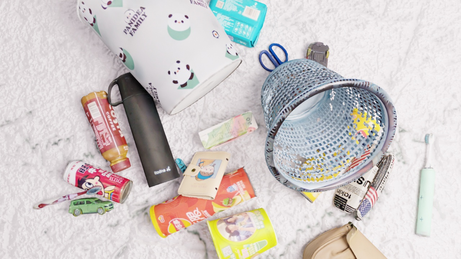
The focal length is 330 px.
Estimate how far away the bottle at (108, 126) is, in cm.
71.0
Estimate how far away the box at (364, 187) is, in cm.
70.3
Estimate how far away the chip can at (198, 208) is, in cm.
69.1
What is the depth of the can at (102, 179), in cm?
70.4
